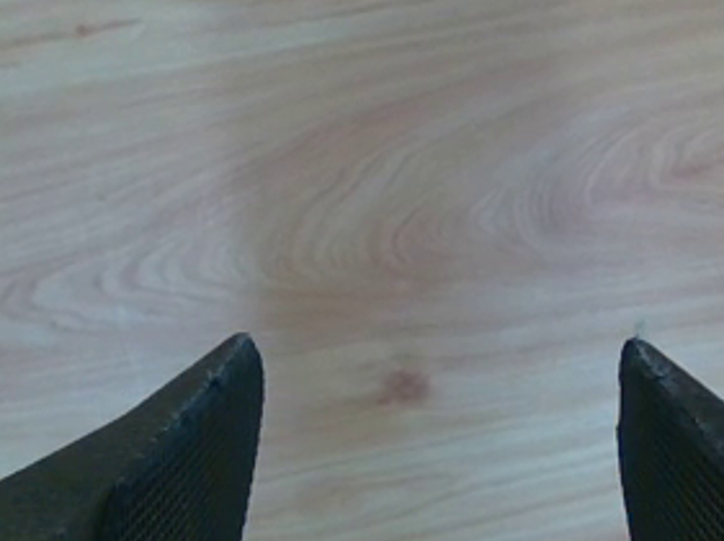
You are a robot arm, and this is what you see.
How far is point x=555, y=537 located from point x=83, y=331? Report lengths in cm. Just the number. 17.6
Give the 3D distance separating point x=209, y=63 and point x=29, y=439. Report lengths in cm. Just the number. 13.5
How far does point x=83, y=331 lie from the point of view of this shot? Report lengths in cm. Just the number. 33.5
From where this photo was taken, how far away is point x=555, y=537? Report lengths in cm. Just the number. 35.3
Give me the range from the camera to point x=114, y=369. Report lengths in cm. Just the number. 33.7
